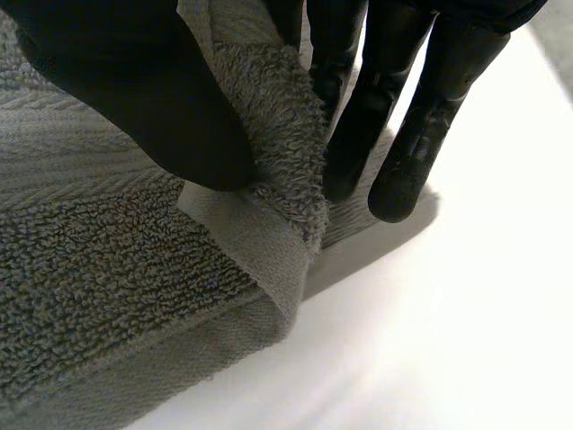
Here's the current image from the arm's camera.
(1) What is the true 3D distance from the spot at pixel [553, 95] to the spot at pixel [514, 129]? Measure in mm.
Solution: ~107 mm
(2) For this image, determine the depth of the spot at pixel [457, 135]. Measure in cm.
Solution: ~38.3 cm
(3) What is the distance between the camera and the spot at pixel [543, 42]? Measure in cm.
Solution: ~49.7 cm
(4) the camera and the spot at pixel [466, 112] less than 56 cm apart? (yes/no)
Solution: Yes
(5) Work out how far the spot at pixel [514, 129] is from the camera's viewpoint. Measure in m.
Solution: ~0.424 m
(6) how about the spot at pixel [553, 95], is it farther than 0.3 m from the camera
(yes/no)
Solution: Yes
